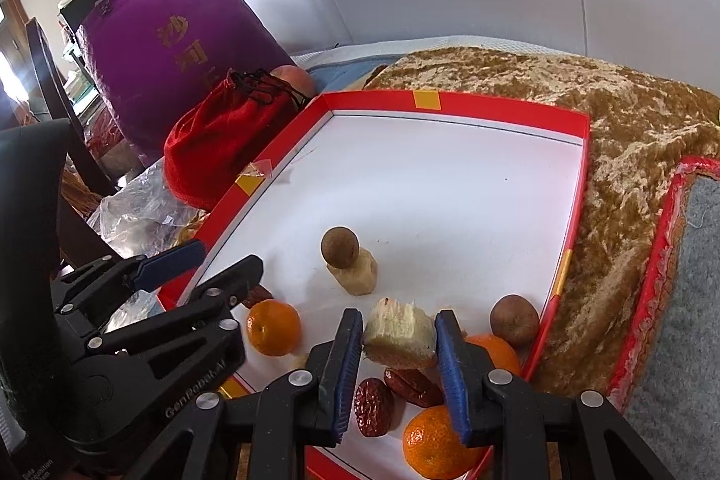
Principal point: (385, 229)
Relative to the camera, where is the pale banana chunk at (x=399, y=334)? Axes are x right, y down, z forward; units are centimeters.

0.2, 3.5, 10.9

